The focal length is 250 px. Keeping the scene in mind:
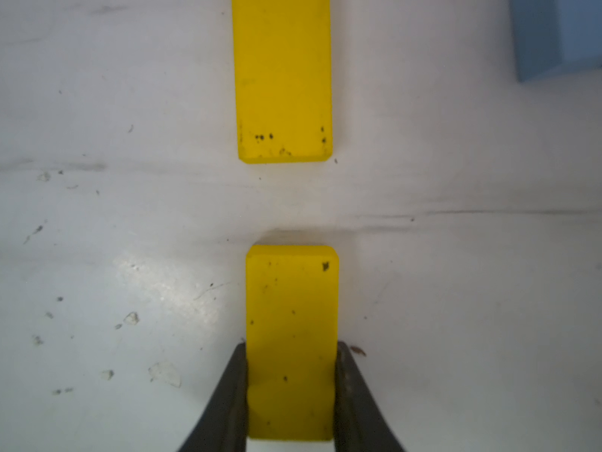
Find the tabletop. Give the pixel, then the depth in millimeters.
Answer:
(91, 235), 90 millimeters

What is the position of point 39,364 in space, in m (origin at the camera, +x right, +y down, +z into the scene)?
(-0.101, 0.050, 0.094)

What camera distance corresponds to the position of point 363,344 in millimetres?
102

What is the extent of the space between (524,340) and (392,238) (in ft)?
0.214

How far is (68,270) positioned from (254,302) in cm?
7.4

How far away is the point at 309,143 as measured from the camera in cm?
7.8

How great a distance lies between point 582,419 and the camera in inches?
4.35

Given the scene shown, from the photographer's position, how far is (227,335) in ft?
0.322

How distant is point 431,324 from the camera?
10.3cm

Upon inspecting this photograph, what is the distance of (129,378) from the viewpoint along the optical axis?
9.7 centimetres

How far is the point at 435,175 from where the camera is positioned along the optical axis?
9.6 cm

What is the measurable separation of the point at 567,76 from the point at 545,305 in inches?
3.16

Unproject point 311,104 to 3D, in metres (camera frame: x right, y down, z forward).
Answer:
(0.003, -0.035, 0.076)

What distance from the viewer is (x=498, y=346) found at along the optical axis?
0.345 feet

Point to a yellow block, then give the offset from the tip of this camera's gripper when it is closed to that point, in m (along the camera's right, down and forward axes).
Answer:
(292, 298), offset (0.002, -0.027, -0.017)

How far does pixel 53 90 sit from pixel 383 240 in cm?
13.1

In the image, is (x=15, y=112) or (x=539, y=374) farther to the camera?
(x=539, y=374)

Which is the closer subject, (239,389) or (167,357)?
(239,389)
